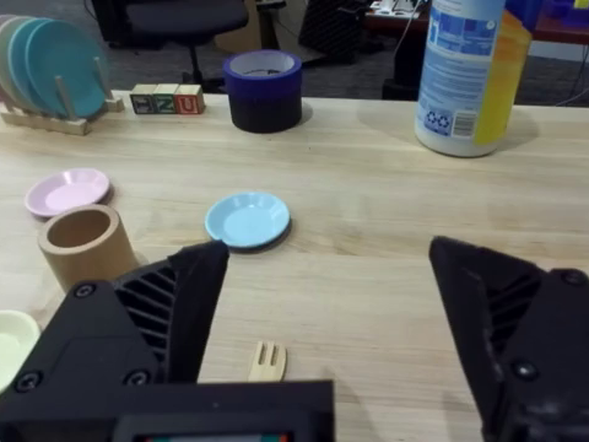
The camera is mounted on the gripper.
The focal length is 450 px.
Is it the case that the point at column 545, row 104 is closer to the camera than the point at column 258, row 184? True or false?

false

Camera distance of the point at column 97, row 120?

That's 61.0 cm.

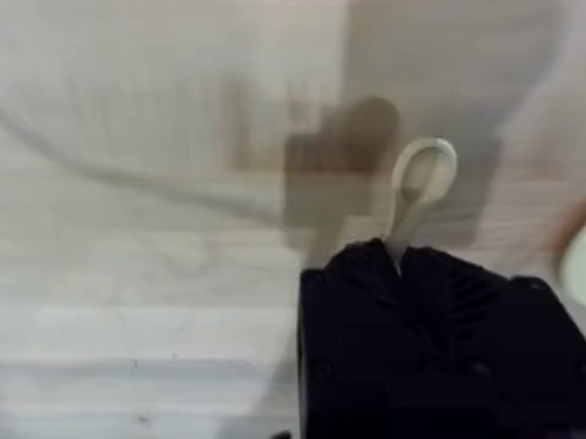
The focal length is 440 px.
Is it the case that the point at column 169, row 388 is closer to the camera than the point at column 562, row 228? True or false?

false

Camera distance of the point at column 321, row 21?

That's 18.8 cm.

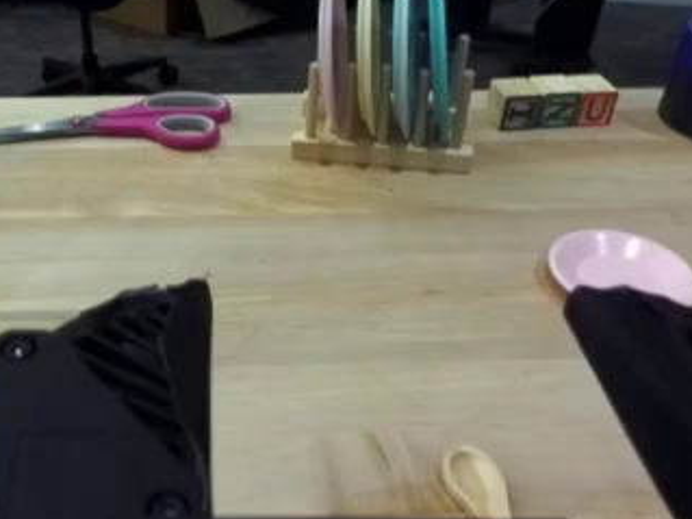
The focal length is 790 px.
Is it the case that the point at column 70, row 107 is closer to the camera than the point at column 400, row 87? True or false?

false

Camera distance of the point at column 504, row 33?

That's 293.1 cm.

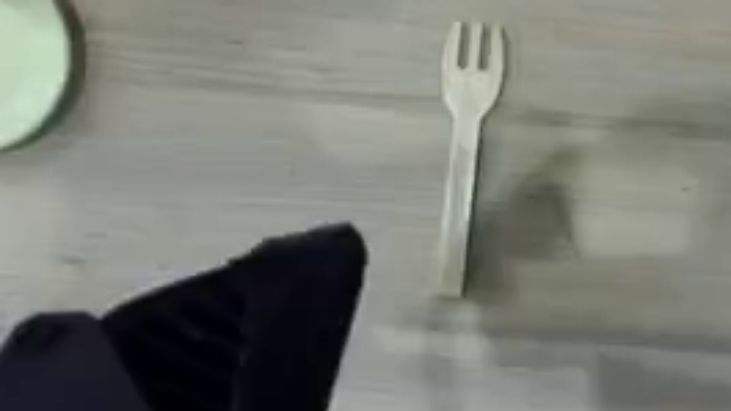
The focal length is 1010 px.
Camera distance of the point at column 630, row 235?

That's 40.1 cm.

